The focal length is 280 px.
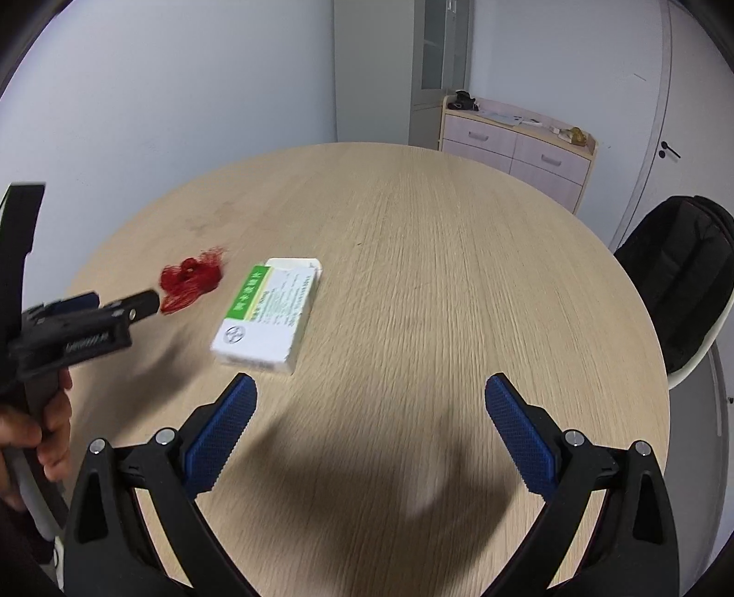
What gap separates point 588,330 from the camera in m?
0.207

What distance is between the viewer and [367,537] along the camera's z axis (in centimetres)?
11.5

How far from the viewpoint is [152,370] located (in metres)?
0.186

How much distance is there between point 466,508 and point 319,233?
0.962 ft

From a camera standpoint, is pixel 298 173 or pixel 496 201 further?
pixel 298 173

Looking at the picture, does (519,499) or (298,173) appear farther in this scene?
(298,173)

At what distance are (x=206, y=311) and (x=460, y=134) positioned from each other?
1.441 meters

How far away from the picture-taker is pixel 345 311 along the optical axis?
0.760ft

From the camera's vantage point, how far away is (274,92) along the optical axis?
85.8 cm

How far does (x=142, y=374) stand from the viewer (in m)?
0.183

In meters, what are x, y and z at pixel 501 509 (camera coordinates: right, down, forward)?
(0.078, 0.124, 0.120)

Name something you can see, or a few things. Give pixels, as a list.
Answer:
- black chair [685, 280]

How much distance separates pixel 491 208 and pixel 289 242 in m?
0.275

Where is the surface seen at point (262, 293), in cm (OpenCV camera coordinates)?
(-8.4, -0.4, 21.8)

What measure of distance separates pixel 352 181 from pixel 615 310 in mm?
401

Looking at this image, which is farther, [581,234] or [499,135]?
[499,135]

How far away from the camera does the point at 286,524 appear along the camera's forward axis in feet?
0.390

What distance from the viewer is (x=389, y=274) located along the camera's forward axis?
0.858 feet
